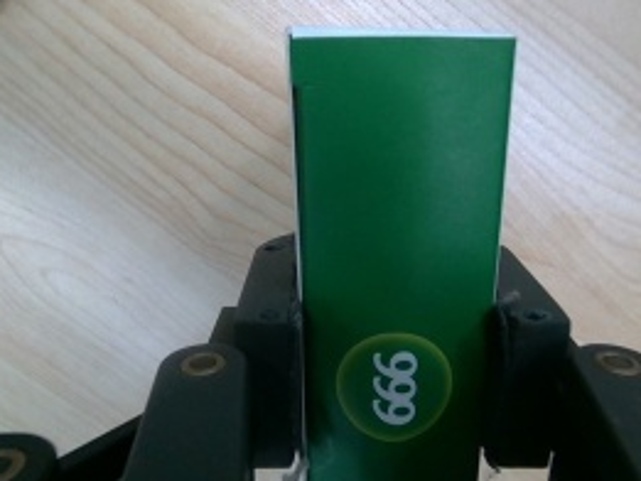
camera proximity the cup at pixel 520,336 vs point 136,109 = not found
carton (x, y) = 399,177
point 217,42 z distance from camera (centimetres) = 20.1
